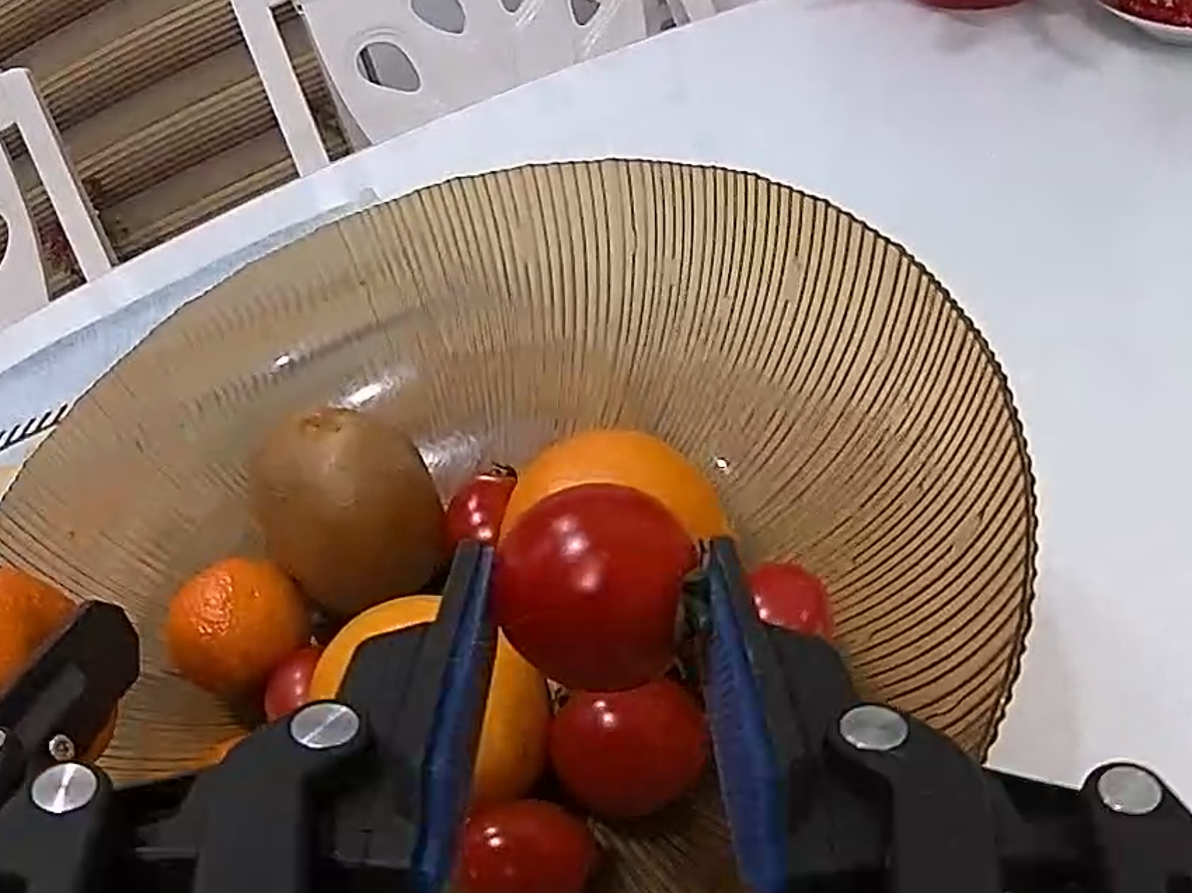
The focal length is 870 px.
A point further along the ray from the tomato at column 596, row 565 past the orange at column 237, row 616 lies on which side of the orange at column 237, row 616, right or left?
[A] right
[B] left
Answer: B
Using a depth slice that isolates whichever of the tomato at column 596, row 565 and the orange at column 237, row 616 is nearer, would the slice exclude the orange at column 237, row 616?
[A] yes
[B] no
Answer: A
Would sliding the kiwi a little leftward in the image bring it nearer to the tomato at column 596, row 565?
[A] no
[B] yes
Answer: A
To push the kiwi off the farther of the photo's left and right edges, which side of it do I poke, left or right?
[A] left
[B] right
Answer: A
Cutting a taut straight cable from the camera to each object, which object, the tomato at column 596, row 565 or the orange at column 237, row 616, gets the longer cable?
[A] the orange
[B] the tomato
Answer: A
